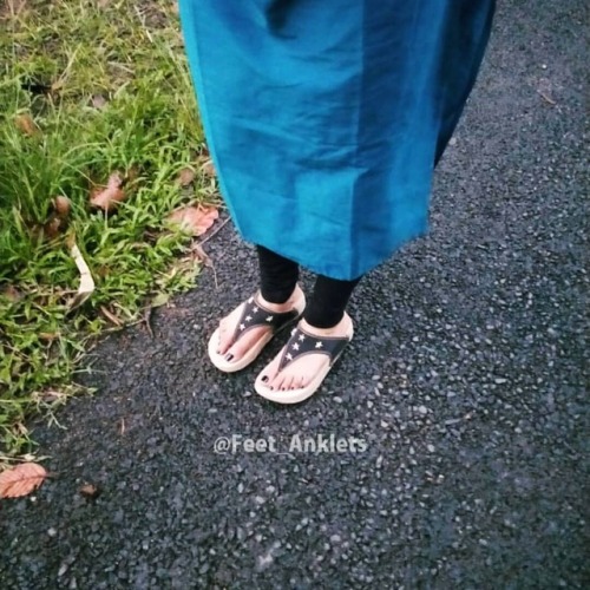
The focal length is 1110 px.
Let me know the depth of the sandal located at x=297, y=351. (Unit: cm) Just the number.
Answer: 212
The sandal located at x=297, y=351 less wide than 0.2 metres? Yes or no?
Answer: yes
